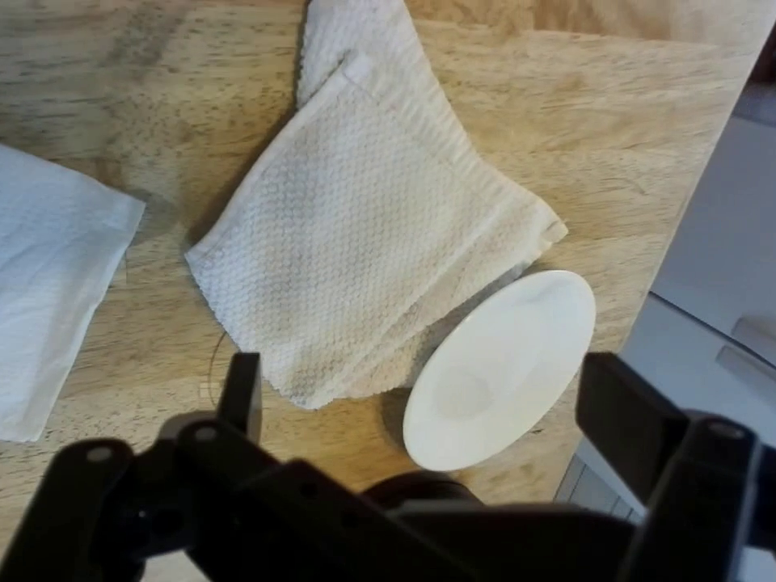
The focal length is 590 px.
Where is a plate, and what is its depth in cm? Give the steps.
Pixel: (499, 370)
Edge pixels: (412, 458), (587, 283)
Apparent size = √((587 − 412)² + (458 − 283)²) = 247 px
Physical size ≈ 17.3 cm
Distance from the camera = focal length × physical size / apparent size = 590 × 17.3 / 247 = 41.3 cm
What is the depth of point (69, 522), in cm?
9.0
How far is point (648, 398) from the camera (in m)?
0.13
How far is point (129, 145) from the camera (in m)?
0.26
